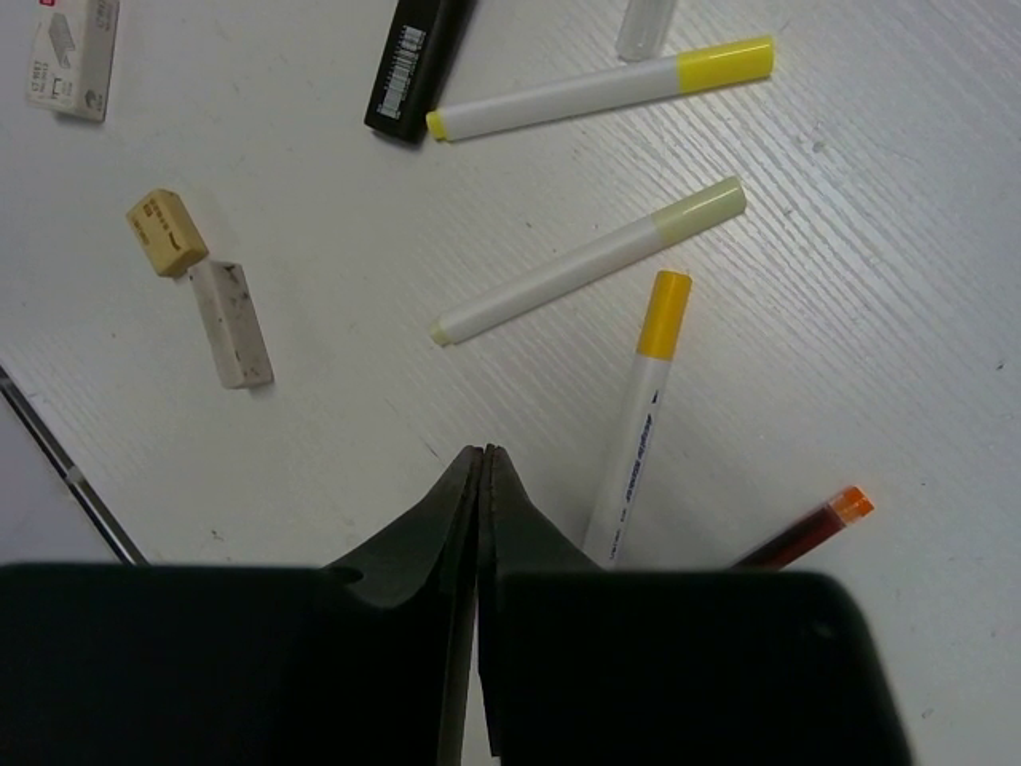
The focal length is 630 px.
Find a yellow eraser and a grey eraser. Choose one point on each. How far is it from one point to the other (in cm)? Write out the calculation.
Yellow eraser: at (165, 230), depth ≈ 27.0 cm
Grey eraser: at (220, 286), depth ≈ 26.1 cm
Difference in the image plane ≈ 3.9 cm
Depth difference = 27.0 - 26.1 = 0.9 cm
Total distance = sqrt(difference in the image plane^2 + depth difference^2) = sqrt(3.9^2 + 0.9^2) = 4.0 cm
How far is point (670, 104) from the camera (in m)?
0.216
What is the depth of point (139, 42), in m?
0.280
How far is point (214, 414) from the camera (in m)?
0.286
